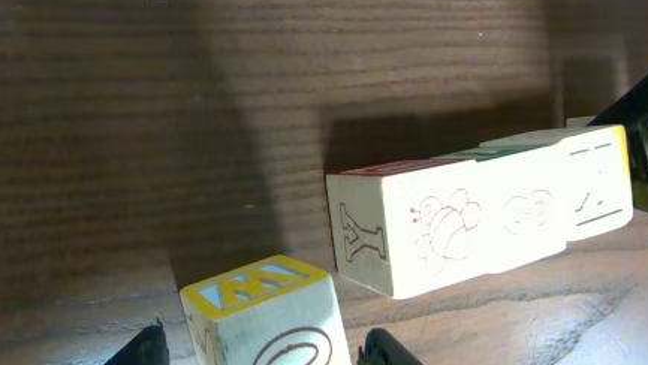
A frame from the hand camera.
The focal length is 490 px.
Operator: Turn the image a quarter turn counterclockwise. Which of the cream airplane-pictured cube near (593, 145) or the yellow block near (247, 286) would then be further left?
Robot: The cream airplane-pictured cube
Operator: To tow the cream airplane-pictured cube near (593, 145) toward the nearer side edge of the picture, do you pull it right?
Robot: Yes
Operator: In a 1x2 grid whose cells are indexed by increasing x, which cell contains the cream airplane-pictured cube near (593, 145), column 0 or column 1?
Robot: Column 1
